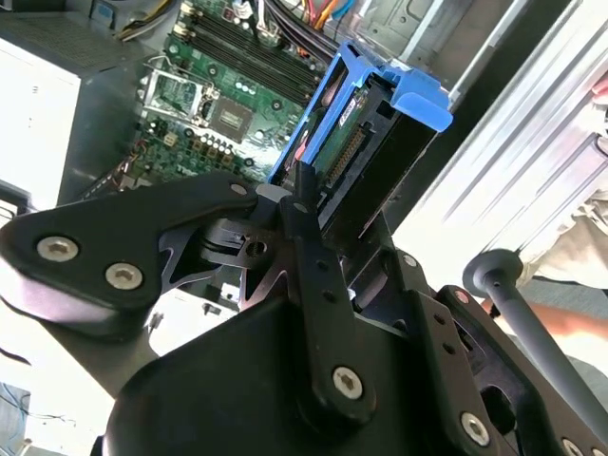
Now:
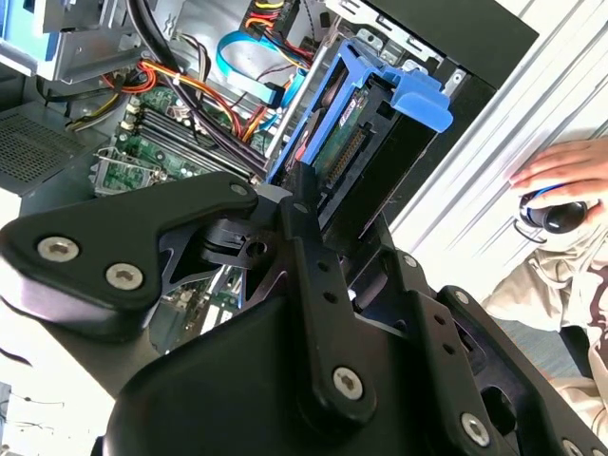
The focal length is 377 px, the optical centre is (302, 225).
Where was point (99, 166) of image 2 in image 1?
[149, 79]
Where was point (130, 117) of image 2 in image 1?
[185, 19]
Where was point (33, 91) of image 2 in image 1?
[77, 2]
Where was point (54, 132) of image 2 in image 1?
[101, 37]
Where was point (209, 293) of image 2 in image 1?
hidden
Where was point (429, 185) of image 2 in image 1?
[505, 100]
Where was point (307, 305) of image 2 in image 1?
on the gripper
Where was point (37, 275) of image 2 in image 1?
on the gripper
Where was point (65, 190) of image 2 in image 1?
[115, 97]
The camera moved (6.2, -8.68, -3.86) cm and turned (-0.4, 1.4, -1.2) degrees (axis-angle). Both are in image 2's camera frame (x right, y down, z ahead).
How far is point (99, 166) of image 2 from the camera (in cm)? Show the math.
Match in image 1: (149, 79)
Lens distortion: small
Without the rotation = (149, 79) rotated by (0.4, -1.4, 1.2) degrees = (141, 71)
Disparity in y = 71 - 166 = -95 px
Pixels from centre = 71 - 225 = -154 px
Depth = (focal length × move down - pixels from centre × move ahead) / disparity = (377 × (-8.68) - (-154) × (-3.86)) / (-95) = (-3272.36 - 594.44) / (-95) = -3866.8 / (-95) = 40.7 cm
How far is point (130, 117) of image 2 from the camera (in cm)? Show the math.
Match in image 1: (185, 19)
Lens distortion: small
Without the rotation = (185, 19) rotated by (0.4, -1.4, 1.2) degrees = (179, 11)
Disparity in y = 11 - 117 = -106 px
Pixels from centre = 11 - 225 = -214 px
Depth = (focal length × move down - pixels from centre × move ahead) / disparity = (377 × (-8.68) - (-214) × (-3.86)) / (-106) = (-3272.36 - 826.04) / (-106) = -4098.4 / (-106) = 38.7 cm
